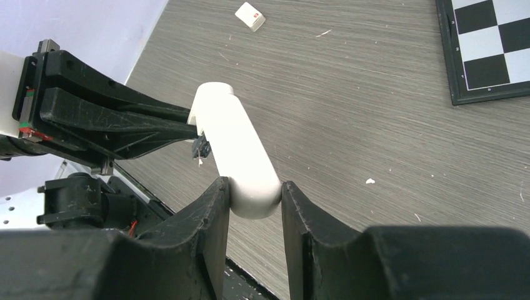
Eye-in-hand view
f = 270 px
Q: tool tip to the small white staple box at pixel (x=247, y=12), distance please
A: 432 mm
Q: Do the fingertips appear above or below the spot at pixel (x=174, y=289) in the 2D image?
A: above
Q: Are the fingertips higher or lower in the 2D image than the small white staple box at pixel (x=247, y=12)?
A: lower
